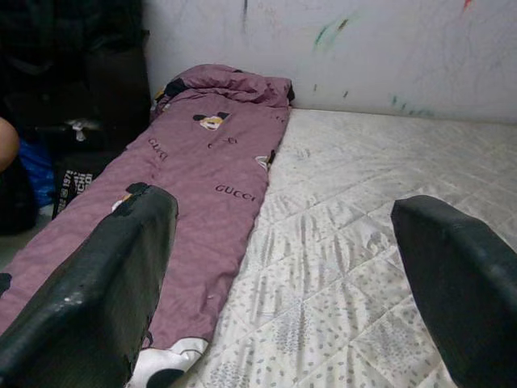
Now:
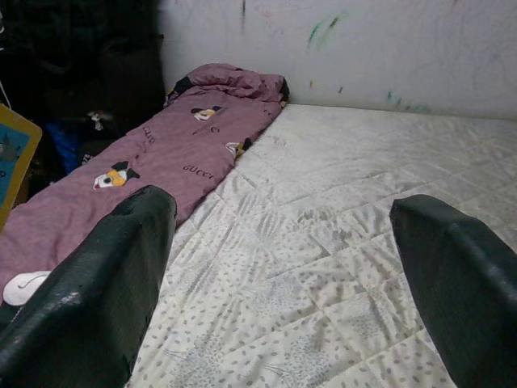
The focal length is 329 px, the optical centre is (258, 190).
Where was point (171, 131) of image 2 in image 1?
[181, 143]
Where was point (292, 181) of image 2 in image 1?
[339, 198]
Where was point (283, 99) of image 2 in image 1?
[289, 104]
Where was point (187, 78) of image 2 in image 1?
[179, 79]
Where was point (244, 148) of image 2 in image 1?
[270, 161]
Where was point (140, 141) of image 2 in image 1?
[148, 156]
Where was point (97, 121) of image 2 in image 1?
[79, 131]
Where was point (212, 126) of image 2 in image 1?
[228, 136]
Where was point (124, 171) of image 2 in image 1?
hidden
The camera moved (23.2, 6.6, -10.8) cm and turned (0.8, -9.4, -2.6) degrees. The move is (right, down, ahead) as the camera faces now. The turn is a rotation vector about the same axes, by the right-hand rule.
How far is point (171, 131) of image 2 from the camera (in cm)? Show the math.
Same point in image 1: (181, 143)
Lens distortion: small
Corrected for the turn = (181, 143) rotated by (-0.8, 9.4, 2.6) degrees = (238, 147)
Parallax in x = 238 - 171 = 67 px
Pixels from centre = 238 - 258 = -20 px
Depth = (focal length × move right - pixels from centre × move ahead) / parallax = (329 × 23.2 - (-20) × (-10.8)) / 67 = (7632.8 - 216) / 67 = 7416.8 / 67 = 110.7 cm
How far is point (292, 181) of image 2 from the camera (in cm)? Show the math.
Same point in image 1: (339, 198)
Lens distortion: small
Corrected for the turn = (339, 198) rotated by (-0.8, 9.4, 2.6) degrees = (399, 208)
Parallax in x = 399 - 292 = 107 px
Pixels from centre = 399 - 258 = 141 px
Depth = (focal length × move right - pixels from centre × move ahead) / parallax = (329 × 23.2 - 141 × (-10.8)) / 107 = (7632.8 - (-1522.8)) / 107 = 9155.6 / 107 = 85.6 cm
